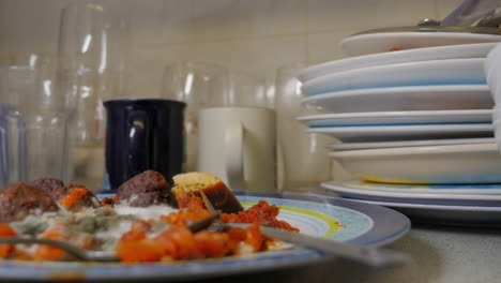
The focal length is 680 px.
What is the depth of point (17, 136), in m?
0.798
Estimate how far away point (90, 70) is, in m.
0.949
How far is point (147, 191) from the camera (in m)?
0.507
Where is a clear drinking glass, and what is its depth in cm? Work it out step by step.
Location: (294, 138)
Edge pixels: (284, 65), (306, 187)
Size in the image = sqrt((306 - 284)^2 + (187 - 65)^2) = 124 px
Physical size ≈ 15.0 cm
Distance = focal length * physical size / size in the image = 680 * 15.0 / 124 = 82.3 cm
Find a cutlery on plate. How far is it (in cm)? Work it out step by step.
Location: (321, 244)
Edge pixels: (206, 206), (407, 262)
Size in the image = sqrt((407 - 206)^2 + (262 - 206)^2) = 209 px
Physical size ≈ 12.1 cm
Distance = focal length * physical size / size in the image = 680 * 12.1 / 209 = 39.4 cm
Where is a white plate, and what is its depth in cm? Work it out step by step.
Location: (396, 58)
Edge pixels: (298, 75), (495, 43)
Size in the image = sqrt((495 - 298)^2 + (75 - 43)^2) = 200 px
Physical size ≈ 17.0 cm
Distance = focal length * physical size / size in the image = 680 * 17.0 / 200 = 57.8 cm
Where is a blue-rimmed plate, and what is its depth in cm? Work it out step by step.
Location: (399, 118)
Edge pixels: (297, 118), (491, 116)
Size in the image = sqrt((491 - 297)^2 + (118 - 116)^2) = 194 px
Physical size ≈ 16.6 cm
Distance = focal length * physical size / size in the image = 680 * 16.6 / 194 = 58.2 cm
